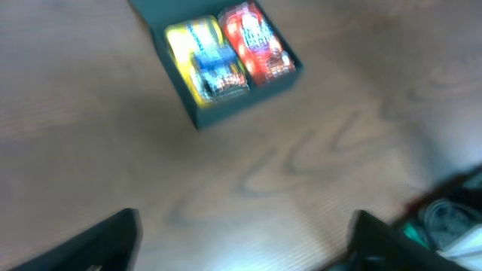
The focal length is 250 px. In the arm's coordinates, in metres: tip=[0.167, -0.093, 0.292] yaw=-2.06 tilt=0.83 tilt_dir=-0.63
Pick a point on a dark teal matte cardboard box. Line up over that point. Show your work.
Dark teal matte cardboard box: pixel (163, 13)
Spot straight below the gripper: (210, 227)
Offset right in the picture ≈ -0.100 m
Offset up in the picture ≈ 0.332 m
Picture right, in the arm's axes = (cos(yaw), sin(yaw)) = (cos(-2.06), sin(-2.06)) = (-0.470, -0.883)
Picture up, in the arm's axes = (-sin(yaw), cos(yaw)) = (0.883, -0.470)
Move = offset right · picture right + offset up · picture up = -0.100 · (-0.470, -0.883) + 0.332 · (0.883, -0.470) = (0.340, -0.068) m
New position = tip + move = (0.167, -0.093) + (0.340, -0.068) = (0.507, -0.161) m
Distance to move = √(0.340² + (-0.068)²) = 0.347 m
Lined up before moving (within 0.02 m)? 0.347 ≥ 0.02, so no
